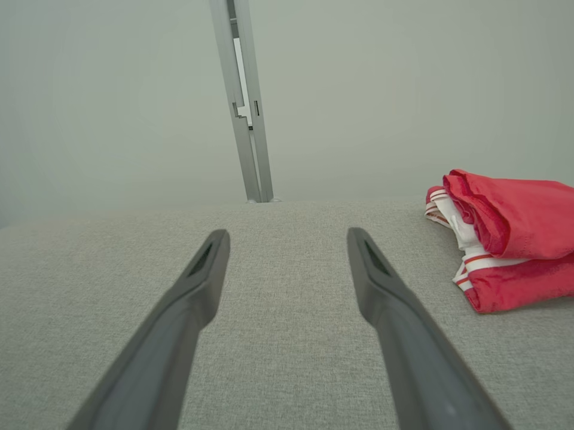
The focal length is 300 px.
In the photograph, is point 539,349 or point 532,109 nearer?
point 539,349

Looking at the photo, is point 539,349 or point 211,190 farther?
point 211,190

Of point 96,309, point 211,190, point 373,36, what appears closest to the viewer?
point 96,309

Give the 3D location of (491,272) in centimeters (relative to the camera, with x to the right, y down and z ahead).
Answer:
(17.9, 5.0, 26.1)

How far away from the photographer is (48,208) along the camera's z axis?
940mm

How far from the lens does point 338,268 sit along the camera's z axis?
0.320 meters

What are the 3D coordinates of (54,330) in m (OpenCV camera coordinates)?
(-0.232, 0.116, 0.281)

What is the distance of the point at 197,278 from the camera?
8.7 centimetres

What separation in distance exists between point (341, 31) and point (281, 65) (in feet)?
0.487

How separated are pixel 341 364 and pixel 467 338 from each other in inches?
4.08

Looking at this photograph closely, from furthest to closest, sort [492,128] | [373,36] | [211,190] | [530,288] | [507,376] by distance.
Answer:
[211,190], [492,128], [373,36], [530,288], [507,376]

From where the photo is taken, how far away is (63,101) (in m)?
0.767

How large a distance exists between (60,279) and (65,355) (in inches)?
5.41

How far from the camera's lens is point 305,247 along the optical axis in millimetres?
360

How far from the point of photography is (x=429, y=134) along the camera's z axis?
0.718 metres

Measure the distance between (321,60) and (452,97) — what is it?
0.312 metres

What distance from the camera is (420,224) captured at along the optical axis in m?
0.393

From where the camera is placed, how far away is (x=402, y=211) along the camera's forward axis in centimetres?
43.2

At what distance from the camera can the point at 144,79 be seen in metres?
0.721

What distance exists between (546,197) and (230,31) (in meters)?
0.665

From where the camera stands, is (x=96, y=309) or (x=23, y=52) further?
(x=23, y=52)

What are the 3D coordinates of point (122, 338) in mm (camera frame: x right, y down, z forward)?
(-152, 114, 265)

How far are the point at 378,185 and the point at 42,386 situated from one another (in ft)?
2.461
